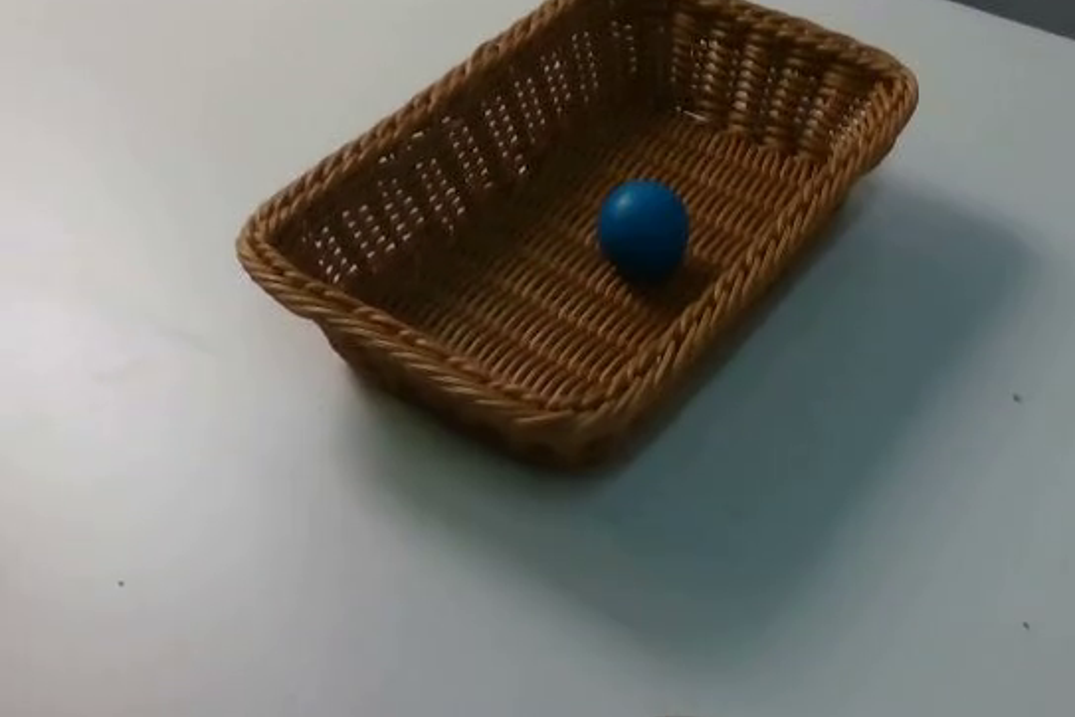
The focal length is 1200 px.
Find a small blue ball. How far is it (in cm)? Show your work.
Location: (644, 228)
Edges: (643, 181), (643, 282)
Apparent size = 282 - 181 = 101 px
Actual size ≈ 4.6 cm
Depth = focal length · actual size / apparent size = 1200 · 4.6 / 101 = 54.7 cm
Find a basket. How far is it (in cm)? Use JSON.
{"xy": [438, 244], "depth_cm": 58.6}
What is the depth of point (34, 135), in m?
0.65
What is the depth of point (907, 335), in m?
0.57
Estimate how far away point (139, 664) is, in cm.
44.6
